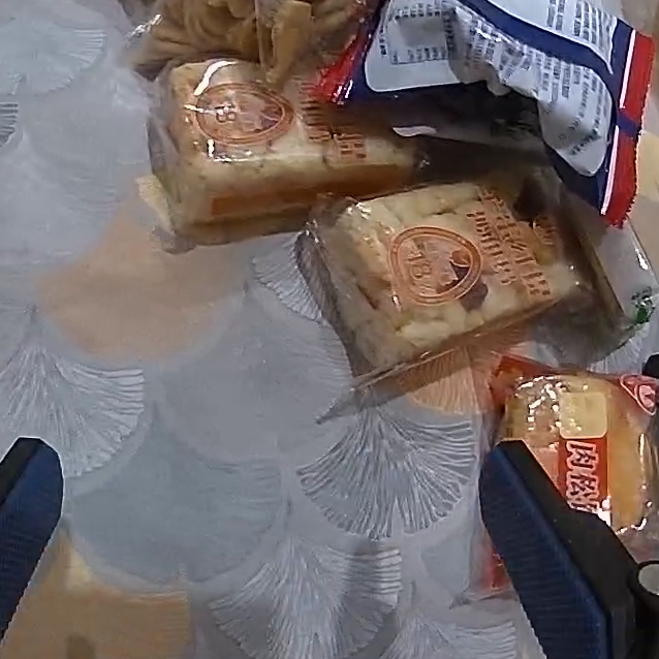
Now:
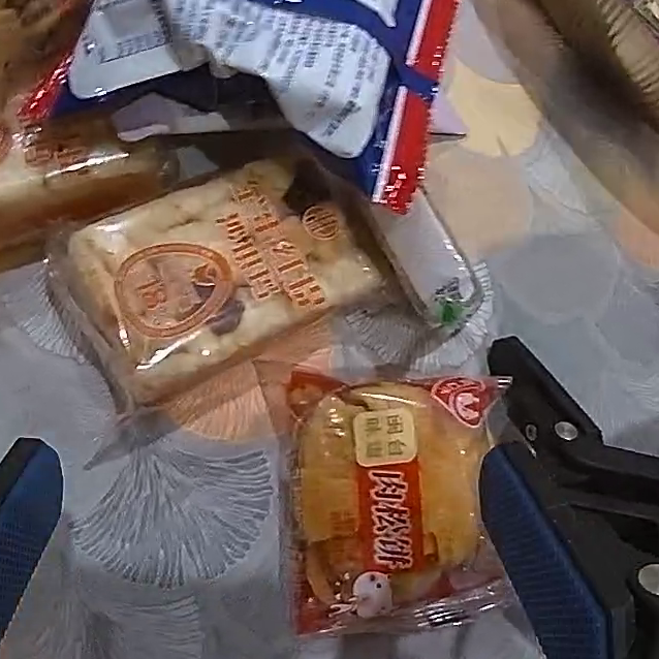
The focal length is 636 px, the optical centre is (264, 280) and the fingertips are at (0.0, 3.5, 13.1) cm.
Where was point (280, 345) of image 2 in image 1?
[494, 333]
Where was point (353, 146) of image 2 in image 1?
[591, 167]
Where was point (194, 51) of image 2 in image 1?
[478, 68]
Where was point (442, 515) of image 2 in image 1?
[617, 490]
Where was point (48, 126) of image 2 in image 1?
[328, 111]
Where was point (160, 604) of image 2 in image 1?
[367, 554]
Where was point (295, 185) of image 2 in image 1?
[522, 196]
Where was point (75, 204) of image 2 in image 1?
[342, 183]
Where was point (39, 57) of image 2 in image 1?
[318, 50]
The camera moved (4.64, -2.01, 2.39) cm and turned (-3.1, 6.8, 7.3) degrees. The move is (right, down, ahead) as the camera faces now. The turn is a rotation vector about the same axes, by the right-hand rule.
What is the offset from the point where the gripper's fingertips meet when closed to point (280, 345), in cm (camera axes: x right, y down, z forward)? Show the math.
In image 1: (494, 333)
Lens distortion: too large to triangulate
Estimated depth ≈ 18.4 cm
Right of the camera = (x - centre x) · depth / focal length = (280 - 264) · 18.4 / 636 = 0.5 cm
Down from the camera = (y - centre y) · depth / focal length = (345 - 280) · 18.4 / 636 = 1.9 cm
From the fingertips = (right, down, depth) - fingertips = (0.5, 1.9, 18.4) - (0.0, 3.5, 13.1) = (0.5, -1.6, 5.3) cm
Would closing now pinch that exact spot? no
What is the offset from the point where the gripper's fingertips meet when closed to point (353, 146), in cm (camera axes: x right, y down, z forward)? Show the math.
In image 1: (591, 167)
Lens distortion: too large to triangulate
Estimated depth ≈ 14.1 cm
Right of the camera = (x - centre x) · depth / focal length = (353 - 264) · 14.1 / 636 = 2.0 cm
Down from the camera = (y - centre y) · depth / focal length = (146 - 280) · 14.1 / 636 = -3.0 cm
From the fingertips = (right, down, depth) - fingertips = (2.0, -3.0, 14.1) - (0.0, 3.5, 13.1) = (2.0, -6.5, 1.0) cm
Would closing now pinch that exact spot? no
